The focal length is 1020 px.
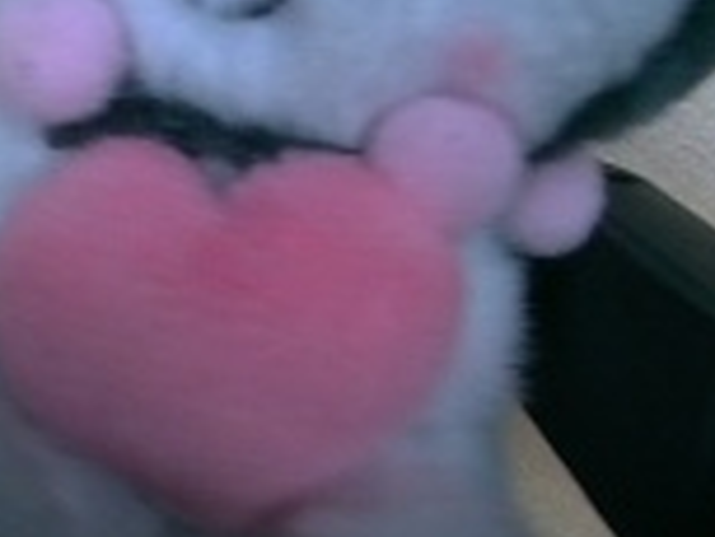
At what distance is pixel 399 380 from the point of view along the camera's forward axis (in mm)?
67

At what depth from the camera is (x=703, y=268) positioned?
81 mm

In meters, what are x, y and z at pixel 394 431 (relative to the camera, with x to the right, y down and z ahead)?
(0.002, 0.010, 0.068)

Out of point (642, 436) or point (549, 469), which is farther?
point (549, 469)

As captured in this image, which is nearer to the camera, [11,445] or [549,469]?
[11,445]

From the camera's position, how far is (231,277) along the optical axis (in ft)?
0.207

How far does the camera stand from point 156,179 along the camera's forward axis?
6.1 cm

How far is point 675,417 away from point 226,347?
1.37 inches

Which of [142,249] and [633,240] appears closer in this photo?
[142,249]

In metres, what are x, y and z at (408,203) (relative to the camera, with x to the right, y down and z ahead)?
(0.003, -0.004, 0.069)

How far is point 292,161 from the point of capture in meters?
0.065

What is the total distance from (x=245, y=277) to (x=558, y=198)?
2.4cm

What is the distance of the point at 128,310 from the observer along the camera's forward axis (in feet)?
0.205

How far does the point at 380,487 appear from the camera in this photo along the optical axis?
0.065m

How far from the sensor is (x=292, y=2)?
0.066m

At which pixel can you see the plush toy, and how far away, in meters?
(306, 86), 0.067 meters

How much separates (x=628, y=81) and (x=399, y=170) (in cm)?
1.7
